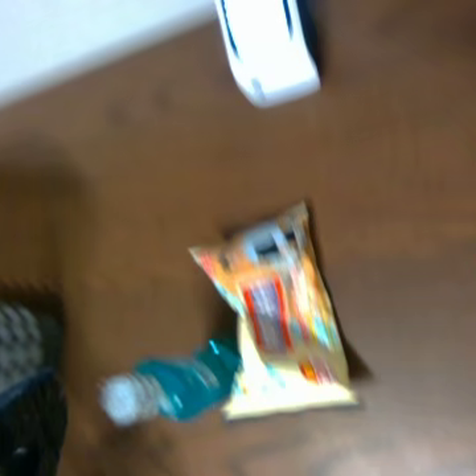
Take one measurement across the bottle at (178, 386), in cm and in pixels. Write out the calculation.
Actual size ≈ 12.8 cm
Edge pixels: (104, 409), (237, 368)
Size in pixels = sqrt((237 - 104)^2 + (409 - 368)^2) = 139 px
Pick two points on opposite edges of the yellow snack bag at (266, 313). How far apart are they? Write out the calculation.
Actual size ≈ 19.7 cm
Edge pixels: (245, 232), (291, 410)
Size in pixels = sqrt((291 - 245)^2 + (410 - 232)^2) = 184 px
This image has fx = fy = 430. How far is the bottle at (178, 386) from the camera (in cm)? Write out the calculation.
Distance from the camera = focal length * actual size / size in pixels = 430 * 12.8 / 139 = 39.6 cm
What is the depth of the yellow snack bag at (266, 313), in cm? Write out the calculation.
Distance from the camera = focal length * actual size / size in pixels = 430 * 19.7 / 184 = 46.0 cm
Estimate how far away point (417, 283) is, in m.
0.426
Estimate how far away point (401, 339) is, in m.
0.425
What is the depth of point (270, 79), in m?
0.472
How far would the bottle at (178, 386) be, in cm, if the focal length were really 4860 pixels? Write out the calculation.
Distance from the camera = focal length * actual size / size in pixels = 4860 * 12.8 / 139 = 447.5 cm
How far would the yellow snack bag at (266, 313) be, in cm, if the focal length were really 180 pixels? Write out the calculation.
Distance from the camera = focal length * actual size / size in pixels = 180 * 19.7 / 184 = 19.3 cm
